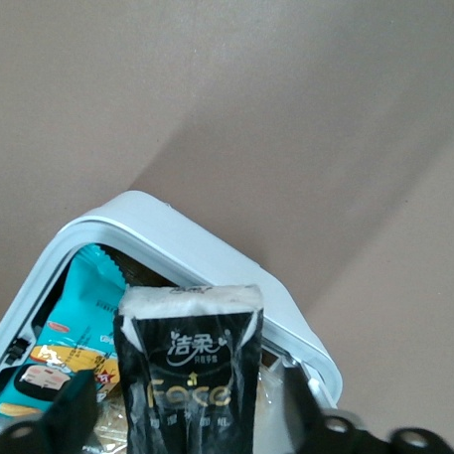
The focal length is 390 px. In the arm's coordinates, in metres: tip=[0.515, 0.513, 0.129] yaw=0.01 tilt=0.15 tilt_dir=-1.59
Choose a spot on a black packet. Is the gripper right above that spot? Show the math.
Black packet: at (190, 378)
Going straight down, the gripper lands at: (189, 379)
Gap right in the picture ≈ 0.002 m
Gap up in the picture ≈ 0.016 m
Picture right, in the arm's axes = (cos(yaw), sin(yaw)) = (cos(0.01), sin(0.01)) = (1.000, 0.010)
Picture up, in the arm's axes = (-sin(yaw), cos(yaw)) = (-0.010, 1.000)
Move = gap right * picture right + gap up * picture up = 0.002 * (1.000, 0.010) + 0.016 * (-0.010, 1.000) = (0.002, 0.016) m
New position = tip + move = (0.515, 0.513) + (0.002, 0.016) = (0.517, 0.529) m
Length of the move = sqrt(0.002^2 + 0.016^2) = 0.016 m
Lined up (within 0.02 m)? 0.016 < 0.02, so yes
